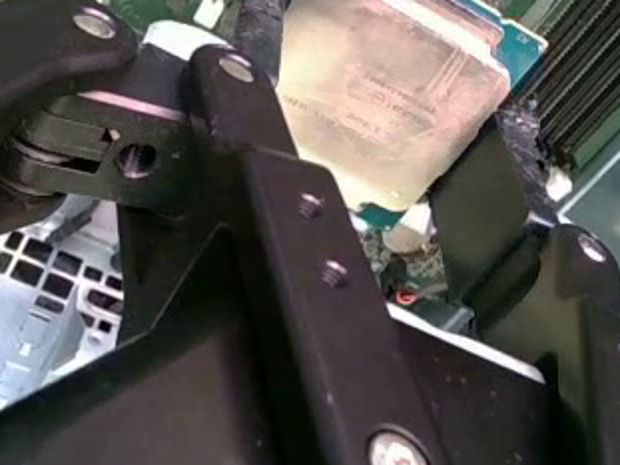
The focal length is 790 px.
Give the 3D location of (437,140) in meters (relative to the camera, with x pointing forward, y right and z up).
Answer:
(0.153, 0.025, 0.018)

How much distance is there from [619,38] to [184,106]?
0.19 metres

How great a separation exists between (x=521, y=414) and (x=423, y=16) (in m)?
0.08

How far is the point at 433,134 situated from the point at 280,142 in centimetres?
6.0

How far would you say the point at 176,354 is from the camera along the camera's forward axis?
7.3 cm

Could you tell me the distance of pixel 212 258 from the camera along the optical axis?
9.0cm

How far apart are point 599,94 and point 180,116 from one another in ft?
0.67

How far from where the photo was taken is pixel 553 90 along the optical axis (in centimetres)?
26.6

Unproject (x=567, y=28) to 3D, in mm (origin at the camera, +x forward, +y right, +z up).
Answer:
(250, 83, 66)

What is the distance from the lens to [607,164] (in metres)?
0.28

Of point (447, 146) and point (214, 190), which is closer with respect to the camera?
point (214, 190)

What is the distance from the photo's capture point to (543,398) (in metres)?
0.10

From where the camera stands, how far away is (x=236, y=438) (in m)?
0.07

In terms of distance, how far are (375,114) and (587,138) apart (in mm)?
153

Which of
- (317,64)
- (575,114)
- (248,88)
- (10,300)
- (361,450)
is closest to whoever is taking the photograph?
(361,450)

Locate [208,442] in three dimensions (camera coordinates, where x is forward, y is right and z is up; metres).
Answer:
(0.067, -0.008, -0.017)

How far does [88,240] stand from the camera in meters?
0.34

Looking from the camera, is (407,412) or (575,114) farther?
(575,114)

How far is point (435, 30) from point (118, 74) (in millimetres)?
64

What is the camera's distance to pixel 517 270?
0.419 feet

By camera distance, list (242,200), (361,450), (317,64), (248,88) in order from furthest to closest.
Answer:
(317,64), (248,88), (242,200), (361,450)

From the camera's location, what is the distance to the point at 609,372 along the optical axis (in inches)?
3.62
